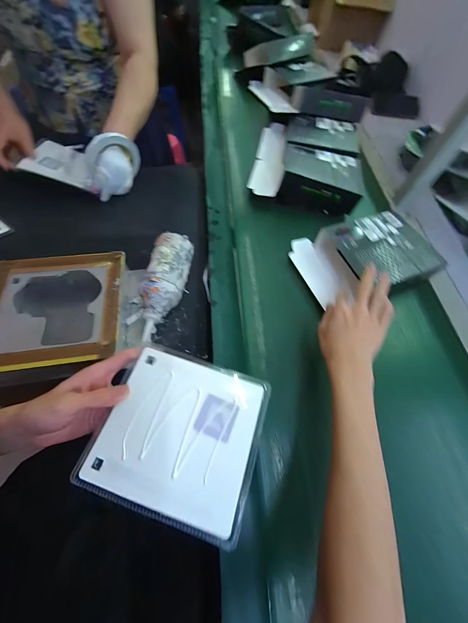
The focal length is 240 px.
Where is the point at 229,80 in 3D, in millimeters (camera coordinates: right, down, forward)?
(-14, -809, 843)

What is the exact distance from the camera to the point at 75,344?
0.354 meters

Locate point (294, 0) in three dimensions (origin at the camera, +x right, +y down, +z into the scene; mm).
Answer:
(309, -1593, 1232)

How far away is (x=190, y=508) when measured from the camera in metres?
0.225

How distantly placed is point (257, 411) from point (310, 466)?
16.6cm

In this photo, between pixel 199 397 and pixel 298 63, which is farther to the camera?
pixel 298 63

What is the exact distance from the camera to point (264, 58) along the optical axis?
2.724 ft

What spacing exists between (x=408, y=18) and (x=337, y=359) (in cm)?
193.8

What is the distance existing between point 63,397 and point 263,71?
108.0cm

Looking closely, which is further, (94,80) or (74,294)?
(94,80)

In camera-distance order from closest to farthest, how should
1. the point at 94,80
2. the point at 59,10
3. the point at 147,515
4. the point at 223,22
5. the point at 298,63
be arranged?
the point at 147,515 → the point at 59,10 → the point at 94,80 → the point at 298,63 → the point at 223,22

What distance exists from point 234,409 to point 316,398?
20.8 cm

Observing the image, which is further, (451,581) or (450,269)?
(450,269)

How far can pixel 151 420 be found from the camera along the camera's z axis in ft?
0.873

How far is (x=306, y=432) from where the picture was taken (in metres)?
0.397

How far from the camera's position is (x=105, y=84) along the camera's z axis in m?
0.592

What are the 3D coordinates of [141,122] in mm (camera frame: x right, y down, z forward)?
(-225, -459, 585)

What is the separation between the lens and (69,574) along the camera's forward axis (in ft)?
0.926

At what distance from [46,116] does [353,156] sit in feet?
2.528

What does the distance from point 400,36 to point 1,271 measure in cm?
210.9

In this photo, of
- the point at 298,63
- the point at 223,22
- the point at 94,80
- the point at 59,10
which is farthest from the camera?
the point at 223,22

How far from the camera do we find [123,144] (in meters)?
0.507

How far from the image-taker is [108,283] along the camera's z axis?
405 mm
